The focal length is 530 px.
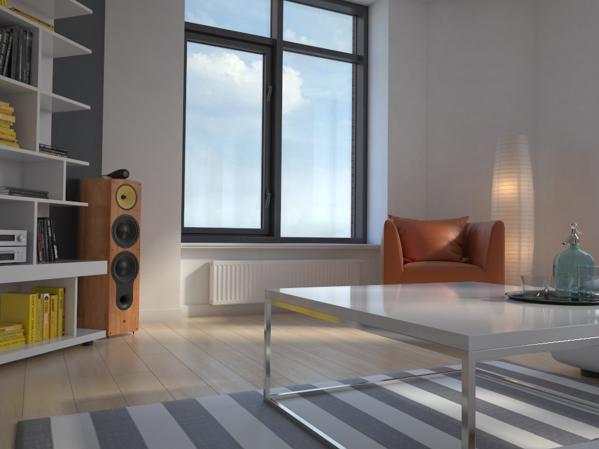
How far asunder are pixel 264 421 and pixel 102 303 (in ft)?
6.16

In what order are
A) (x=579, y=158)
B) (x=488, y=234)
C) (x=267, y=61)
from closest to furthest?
(x=488, y=234) → (x=579, y=158) → (x=267, y=61)

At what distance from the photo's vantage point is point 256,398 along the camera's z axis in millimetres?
2087

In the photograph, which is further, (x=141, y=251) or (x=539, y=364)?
(x=141, y=251)

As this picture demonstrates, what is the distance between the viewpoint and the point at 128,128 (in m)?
3.94

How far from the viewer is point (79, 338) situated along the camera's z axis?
297cm

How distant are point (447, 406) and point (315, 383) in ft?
1.90

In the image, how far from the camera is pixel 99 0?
3.82 meters

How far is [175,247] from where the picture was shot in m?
4.08

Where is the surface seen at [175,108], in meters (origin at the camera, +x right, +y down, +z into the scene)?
(-0.96, -0.90, 4.10)

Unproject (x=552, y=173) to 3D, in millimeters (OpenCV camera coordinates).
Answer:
(2252, -452, 4721)

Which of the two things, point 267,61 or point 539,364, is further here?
point 267,61

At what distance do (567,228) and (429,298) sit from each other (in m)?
3.35

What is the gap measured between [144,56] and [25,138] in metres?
1.41

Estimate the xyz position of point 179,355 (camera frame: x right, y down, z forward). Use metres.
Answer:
(-0.66, 0.72, 2.90)

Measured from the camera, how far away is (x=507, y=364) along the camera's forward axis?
8.88 feet

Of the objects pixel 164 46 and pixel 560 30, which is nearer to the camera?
pixel 164 46

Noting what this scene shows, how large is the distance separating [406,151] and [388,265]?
160 centimetres

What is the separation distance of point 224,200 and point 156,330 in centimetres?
149

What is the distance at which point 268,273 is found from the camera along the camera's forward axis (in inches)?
176

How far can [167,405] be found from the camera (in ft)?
6.49

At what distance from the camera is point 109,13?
12.8ft

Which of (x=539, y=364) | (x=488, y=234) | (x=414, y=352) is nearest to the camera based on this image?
(x=539, y=364)
